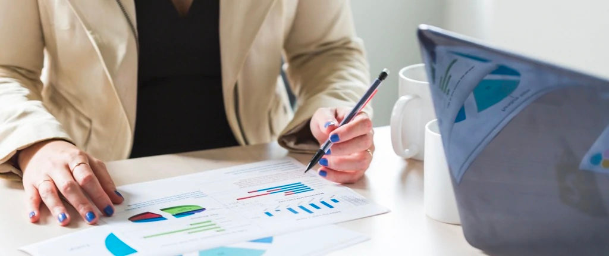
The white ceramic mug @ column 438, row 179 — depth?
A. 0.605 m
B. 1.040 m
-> B
